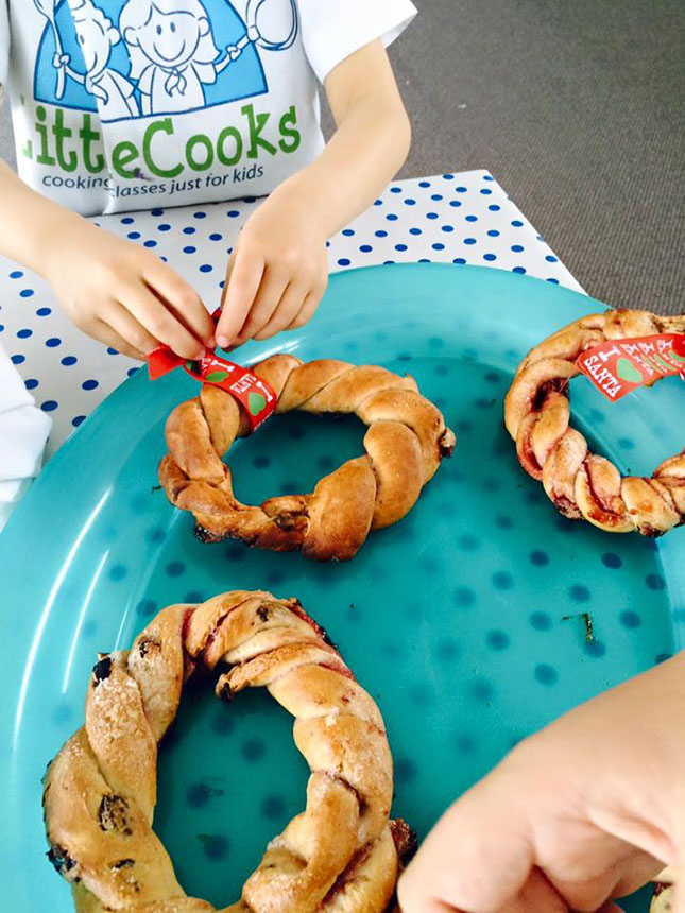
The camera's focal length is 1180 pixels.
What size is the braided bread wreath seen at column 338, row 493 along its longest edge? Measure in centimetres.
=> about 16.6 cm
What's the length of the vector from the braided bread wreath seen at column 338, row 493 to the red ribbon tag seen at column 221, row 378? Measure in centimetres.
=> about 10.2 cm
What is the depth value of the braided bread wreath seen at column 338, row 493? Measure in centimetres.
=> about 64.6 cm
